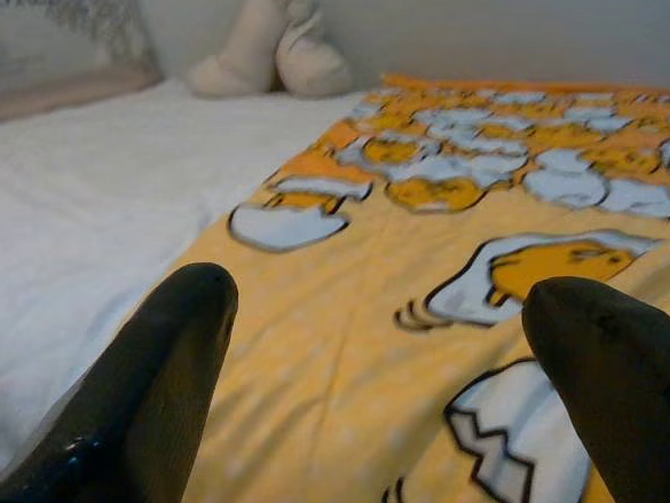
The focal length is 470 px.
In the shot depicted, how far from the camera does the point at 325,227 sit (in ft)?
1.682

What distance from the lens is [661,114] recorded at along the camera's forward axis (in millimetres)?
927

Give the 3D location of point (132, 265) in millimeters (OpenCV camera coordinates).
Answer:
(-215, 15, 492)

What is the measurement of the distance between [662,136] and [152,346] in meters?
0.962

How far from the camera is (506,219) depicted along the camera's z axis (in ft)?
1.703

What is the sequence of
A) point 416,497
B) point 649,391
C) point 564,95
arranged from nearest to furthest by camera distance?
point 649,391
point 416,497
point 564,95

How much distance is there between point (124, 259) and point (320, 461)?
335mm

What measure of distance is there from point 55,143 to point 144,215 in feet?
1.519

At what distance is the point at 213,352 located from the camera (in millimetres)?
90

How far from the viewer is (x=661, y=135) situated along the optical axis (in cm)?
79.8

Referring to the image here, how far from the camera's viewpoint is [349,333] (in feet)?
1.161

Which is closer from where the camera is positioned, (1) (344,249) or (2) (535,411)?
(2) (535,411)

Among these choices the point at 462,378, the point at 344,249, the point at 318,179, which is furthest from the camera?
the point at 318,179

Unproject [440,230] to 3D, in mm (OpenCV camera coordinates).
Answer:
(113, -22, 495)

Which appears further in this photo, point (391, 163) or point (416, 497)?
point (391, 163)

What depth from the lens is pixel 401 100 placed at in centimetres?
112.7

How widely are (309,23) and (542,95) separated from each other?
2.074 ft

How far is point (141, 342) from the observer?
6.9 centimetres

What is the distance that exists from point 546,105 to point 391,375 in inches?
36.82

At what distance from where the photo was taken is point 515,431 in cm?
27.6

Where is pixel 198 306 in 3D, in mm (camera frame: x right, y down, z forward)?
(-24, 10, 83)

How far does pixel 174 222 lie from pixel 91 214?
0.409 ft

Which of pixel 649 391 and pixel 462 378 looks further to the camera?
pixel 462 378
